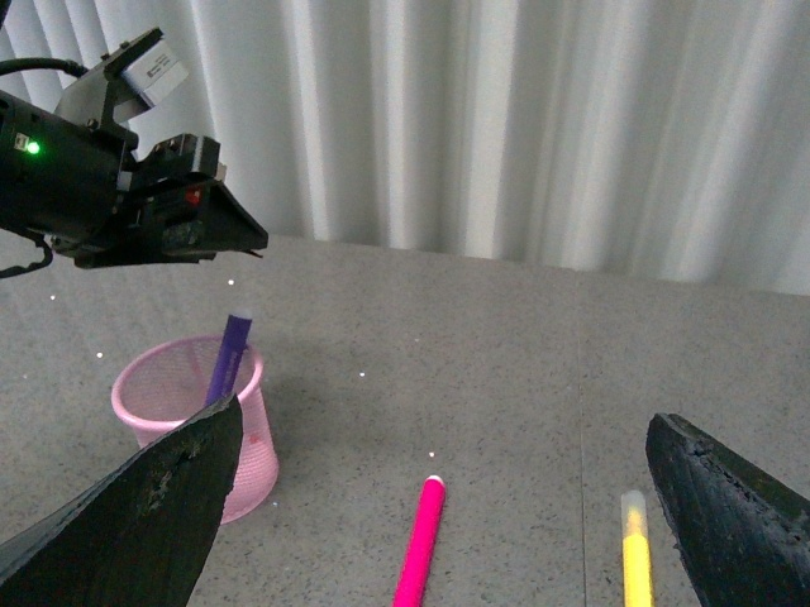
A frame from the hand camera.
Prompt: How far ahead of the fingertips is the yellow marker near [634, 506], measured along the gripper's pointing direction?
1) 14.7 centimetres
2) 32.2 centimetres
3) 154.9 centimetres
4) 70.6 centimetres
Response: 1

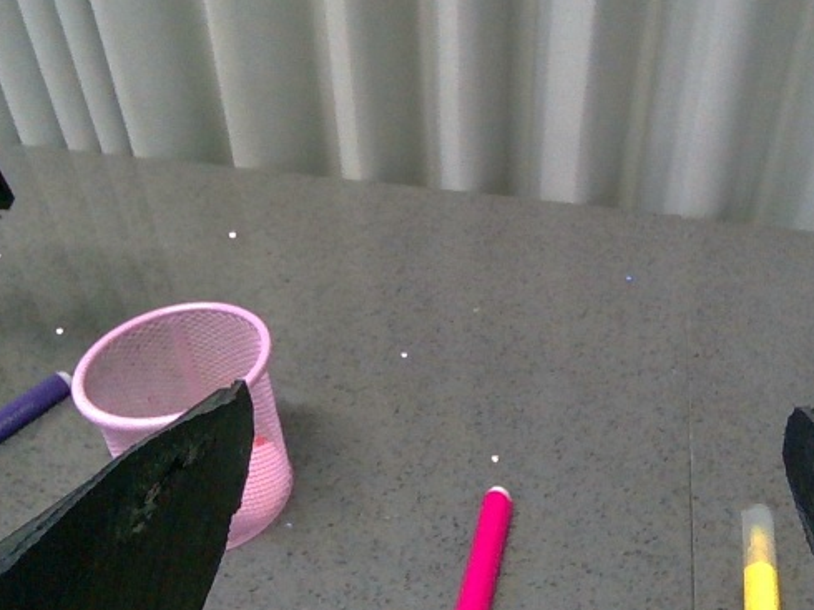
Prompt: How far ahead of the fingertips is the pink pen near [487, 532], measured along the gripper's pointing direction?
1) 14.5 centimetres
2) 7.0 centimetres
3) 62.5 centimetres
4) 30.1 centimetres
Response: 1

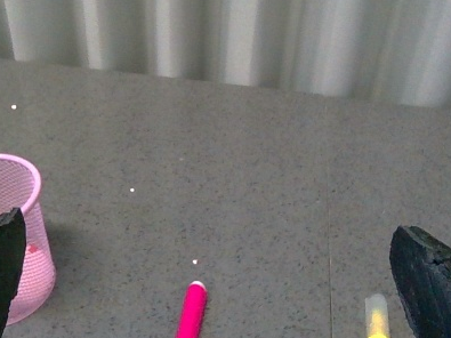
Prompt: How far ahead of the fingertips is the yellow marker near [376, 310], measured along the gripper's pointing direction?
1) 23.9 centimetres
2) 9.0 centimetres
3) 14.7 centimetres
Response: 3

